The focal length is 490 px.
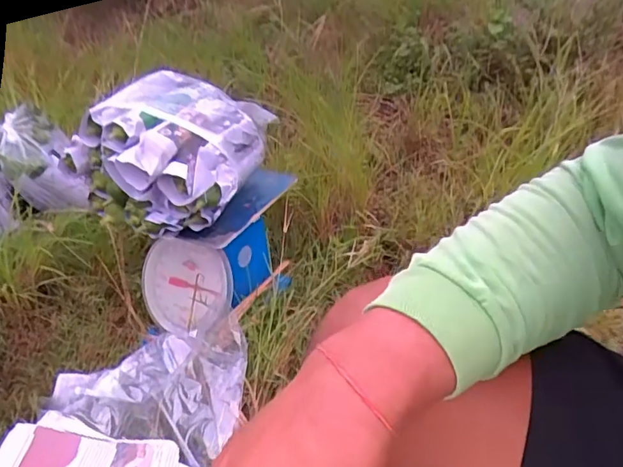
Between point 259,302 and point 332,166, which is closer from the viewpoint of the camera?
point 259,302

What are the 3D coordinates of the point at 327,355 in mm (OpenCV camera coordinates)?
(8, 62, 249)

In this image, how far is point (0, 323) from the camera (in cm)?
95.3

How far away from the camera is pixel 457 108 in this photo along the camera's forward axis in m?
1.386

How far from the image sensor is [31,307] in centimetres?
100.9

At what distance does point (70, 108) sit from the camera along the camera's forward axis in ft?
4.834

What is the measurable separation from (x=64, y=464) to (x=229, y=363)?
10.79 inches

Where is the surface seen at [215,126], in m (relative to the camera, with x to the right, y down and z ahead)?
(-0.145, -0.163, 0.746)

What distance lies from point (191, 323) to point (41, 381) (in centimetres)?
26.9

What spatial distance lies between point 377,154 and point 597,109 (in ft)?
1.739

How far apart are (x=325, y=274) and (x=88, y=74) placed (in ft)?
5.021

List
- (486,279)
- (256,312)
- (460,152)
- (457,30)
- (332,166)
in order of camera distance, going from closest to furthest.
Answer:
(486,279) < (256,312) < (332,166) < (460,152) < (457,30)

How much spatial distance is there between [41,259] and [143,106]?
48.0 centimetres

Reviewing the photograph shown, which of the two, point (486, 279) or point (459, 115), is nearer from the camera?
point (486, 279)

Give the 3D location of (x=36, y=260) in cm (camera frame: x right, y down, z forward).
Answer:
(-56.7, 5.6, 101.4)

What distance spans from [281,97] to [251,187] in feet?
2.330

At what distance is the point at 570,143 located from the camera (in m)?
1.170

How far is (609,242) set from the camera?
0.294 meters

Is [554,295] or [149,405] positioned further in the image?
[149,405]

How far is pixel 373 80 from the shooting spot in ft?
5.648

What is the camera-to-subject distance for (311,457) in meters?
0.214

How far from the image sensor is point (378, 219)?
1.134 m

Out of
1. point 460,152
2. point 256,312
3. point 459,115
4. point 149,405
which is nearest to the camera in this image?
point 149,405
